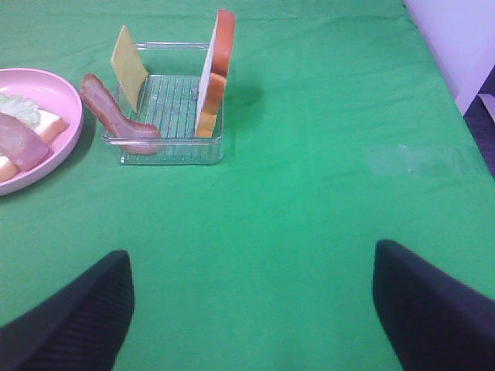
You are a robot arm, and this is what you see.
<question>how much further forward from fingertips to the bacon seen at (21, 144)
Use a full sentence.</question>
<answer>The gripper's remaining advance to be level with the bacon seen at (21, 144) is 32.5 cm.</answer>
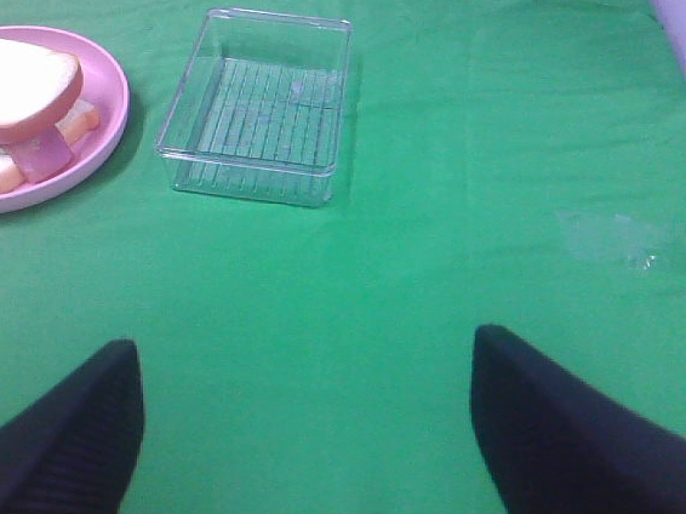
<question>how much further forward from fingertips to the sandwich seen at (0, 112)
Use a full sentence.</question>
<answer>The gripper's remaining advance to be level with the sandwich seen at (0, 112) is 33.6 cm.</answer>
